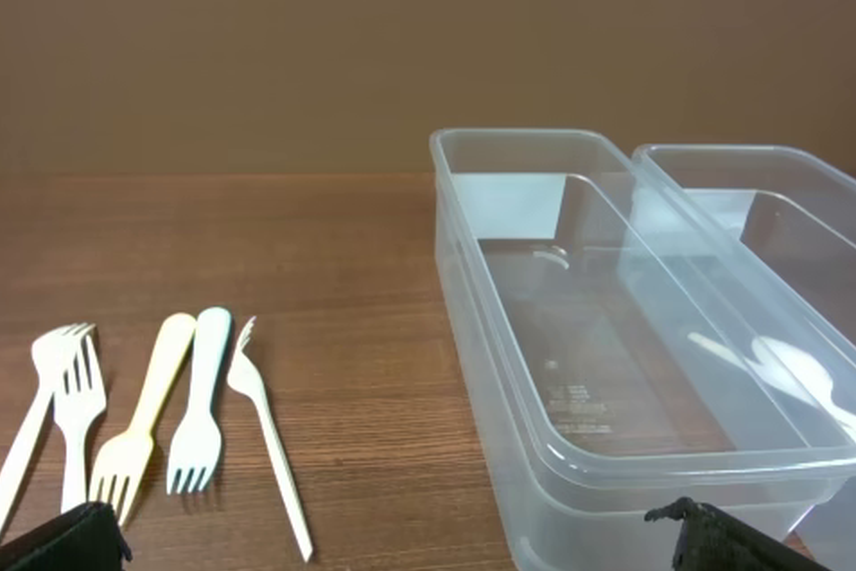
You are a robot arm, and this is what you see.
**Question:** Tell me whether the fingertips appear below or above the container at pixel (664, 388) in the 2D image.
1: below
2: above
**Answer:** 1

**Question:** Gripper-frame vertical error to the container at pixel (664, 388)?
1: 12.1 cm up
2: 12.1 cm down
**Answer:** 2

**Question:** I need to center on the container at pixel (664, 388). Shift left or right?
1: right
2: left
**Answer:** 1

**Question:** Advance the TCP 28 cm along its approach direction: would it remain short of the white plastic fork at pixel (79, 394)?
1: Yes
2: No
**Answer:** 2

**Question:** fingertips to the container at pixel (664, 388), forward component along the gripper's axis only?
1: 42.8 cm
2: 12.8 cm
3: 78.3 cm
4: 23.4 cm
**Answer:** 4

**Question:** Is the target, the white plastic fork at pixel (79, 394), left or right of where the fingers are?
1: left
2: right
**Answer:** 1

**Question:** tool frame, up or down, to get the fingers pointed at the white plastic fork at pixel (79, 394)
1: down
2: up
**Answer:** 1

